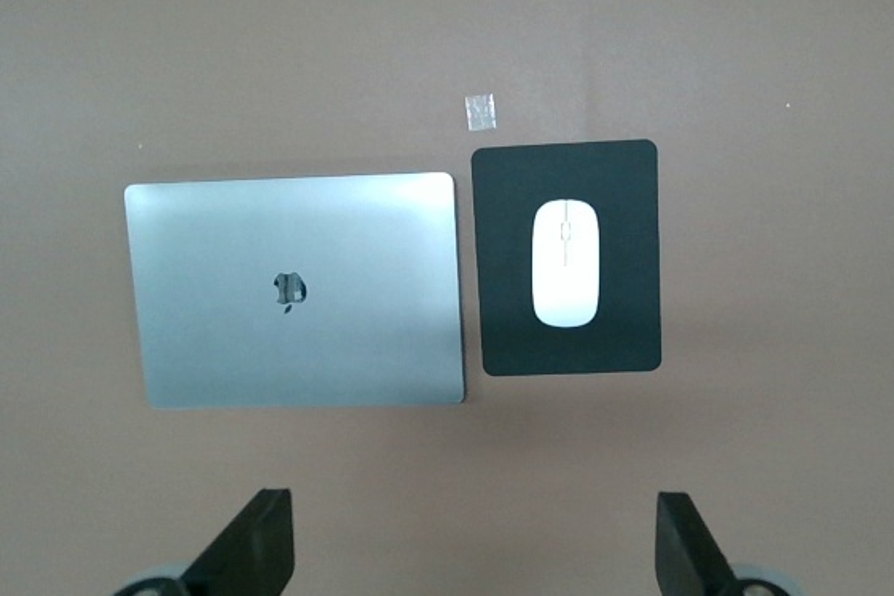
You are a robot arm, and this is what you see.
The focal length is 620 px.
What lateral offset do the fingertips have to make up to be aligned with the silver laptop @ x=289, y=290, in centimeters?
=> left by 19.6 centimeters
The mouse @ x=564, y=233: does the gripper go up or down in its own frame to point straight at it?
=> up
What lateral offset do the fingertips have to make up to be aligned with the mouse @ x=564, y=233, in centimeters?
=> right by 5.4 centimeters
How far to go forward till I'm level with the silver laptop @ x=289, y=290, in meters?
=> 0.400 meters
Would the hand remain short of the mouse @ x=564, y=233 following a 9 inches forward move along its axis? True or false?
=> true
